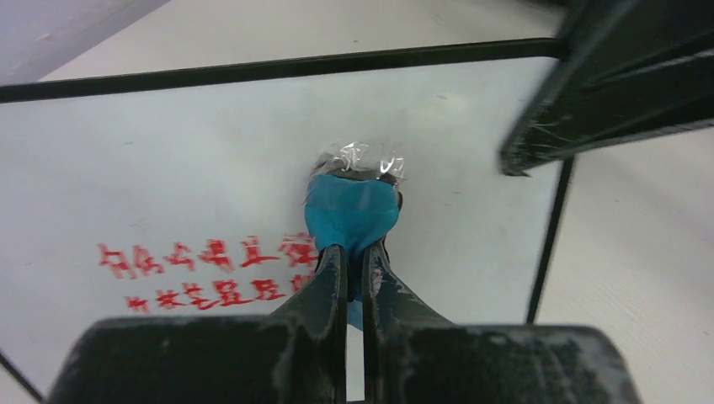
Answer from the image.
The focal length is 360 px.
dist point (208, 30) to the blue block eraser seen at (349, 211): 37 cm.
dist point (692, 151) to point (330, 240): 35 cm.
dist point (285, 234) to point (126, 225): 6 cm.
